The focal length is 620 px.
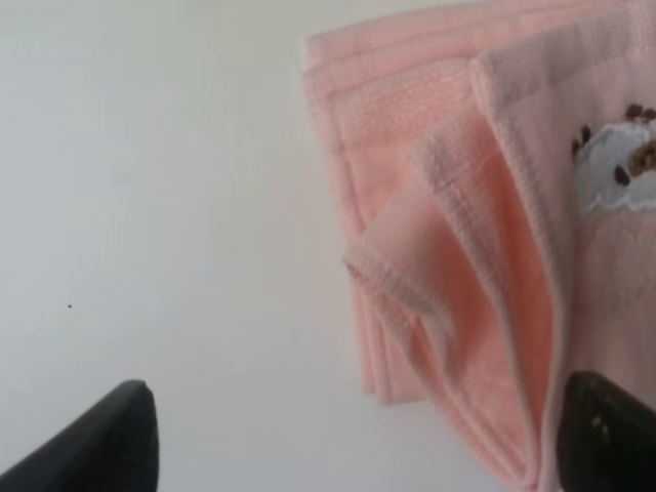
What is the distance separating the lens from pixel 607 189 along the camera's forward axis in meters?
0.204

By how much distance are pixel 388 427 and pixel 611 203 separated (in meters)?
0.111

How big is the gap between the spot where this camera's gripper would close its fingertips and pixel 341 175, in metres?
0.102

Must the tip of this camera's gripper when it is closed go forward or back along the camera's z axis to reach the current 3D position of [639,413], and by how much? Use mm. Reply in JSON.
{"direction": "back", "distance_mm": 23}

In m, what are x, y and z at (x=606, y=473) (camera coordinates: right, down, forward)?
(0.045, 0.037, 0.104)

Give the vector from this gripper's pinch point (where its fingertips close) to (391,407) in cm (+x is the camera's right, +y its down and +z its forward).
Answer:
(1.8, 2.8, 10.8)

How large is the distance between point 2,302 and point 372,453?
145mm

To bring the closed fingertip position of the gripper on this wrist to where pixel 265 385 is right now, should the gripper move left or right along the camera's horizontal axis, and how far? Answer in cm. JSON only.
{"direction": "left", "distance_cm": 2.8}

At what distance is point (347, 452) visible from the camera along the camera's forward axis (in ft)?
0.773

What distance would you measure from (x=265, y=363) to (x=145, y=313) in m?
0.047

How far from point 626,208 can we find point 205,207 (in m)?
0.141

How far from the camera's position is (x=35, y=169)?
0.213 meters

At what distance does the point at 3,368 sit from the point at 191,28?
0.138 metres

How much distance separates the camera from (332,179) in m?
0.211

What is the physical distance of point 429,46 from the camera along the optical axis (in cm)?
20.2

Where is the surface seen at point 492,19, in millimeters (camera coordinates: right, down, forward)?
(51, -74, 202)

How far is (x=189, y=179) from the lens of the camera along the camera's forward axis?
0.703 feet

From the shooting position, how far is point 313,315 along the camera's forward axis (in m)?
0.225

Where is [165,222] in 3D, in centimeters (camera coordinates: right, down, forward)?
(-5.8, -1.0, 21.7)

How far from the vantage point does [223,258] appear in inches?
8.66

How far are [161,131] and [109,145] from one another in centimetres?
1.8

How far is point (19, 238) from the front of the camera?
217 millimetres
